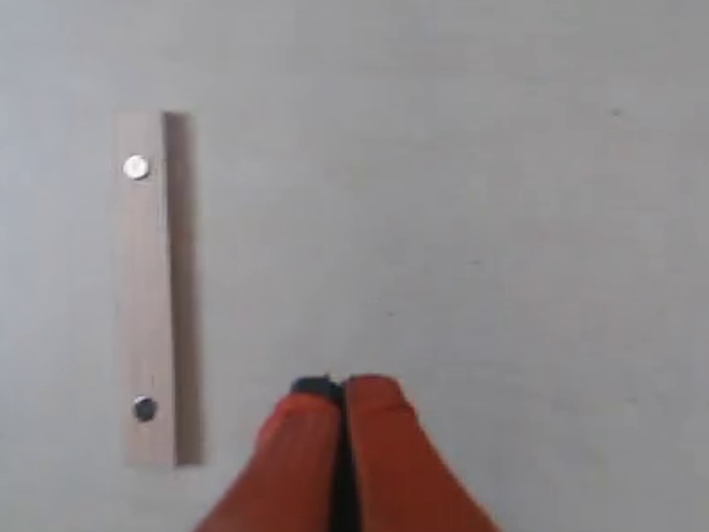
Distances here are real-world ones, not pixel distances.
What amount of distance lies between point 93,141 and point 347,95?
0.280 ft

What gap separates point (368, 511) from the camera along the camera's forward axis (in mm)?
87

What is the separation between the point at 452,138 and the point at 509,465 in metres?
0.096

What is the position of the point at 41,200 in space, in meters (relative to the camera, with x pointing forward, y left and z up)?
(0.288, 0.102, 0.021)

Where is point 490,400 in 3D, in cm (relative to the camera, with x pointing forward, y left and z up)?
(25.8, -3.9, -3.9)

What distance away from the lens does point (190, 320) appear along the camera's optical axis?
0.278 meters

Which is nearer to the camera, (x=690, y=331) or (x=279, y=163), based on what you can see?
(x=690, y=331)

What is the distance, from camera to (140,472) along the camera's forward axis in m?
0.282

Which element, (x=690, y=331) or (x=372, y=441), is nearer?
(x=372, y=441)

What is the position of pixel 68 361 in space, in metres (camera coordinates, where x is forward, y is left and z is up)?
(0.287, 0.092, -0.031)

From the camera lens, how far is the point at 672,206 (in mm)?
247

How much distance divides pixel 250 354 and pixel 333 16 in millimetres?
107

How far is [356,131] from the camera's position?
266 millimetres

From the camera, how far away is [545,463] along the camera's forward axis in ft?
0.837

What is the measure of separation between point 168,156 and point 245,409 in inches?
3.28

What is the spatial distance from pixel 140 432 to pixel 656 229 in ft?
0.540

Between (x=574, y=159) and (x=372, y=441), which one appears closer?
(x=372, y=441)

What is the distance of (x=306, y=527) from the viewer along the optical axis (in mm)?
81

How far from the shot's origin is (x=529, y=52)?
25.4cm

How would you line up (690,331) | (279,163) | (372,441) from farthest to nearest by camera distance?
(279,163) > (690,331) > (372,441)

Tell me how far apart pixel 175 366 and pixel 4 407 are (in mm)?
61

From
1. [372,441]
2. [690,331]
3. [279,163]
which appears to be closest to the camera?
[372,441]

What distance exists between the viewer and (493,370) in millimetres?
258
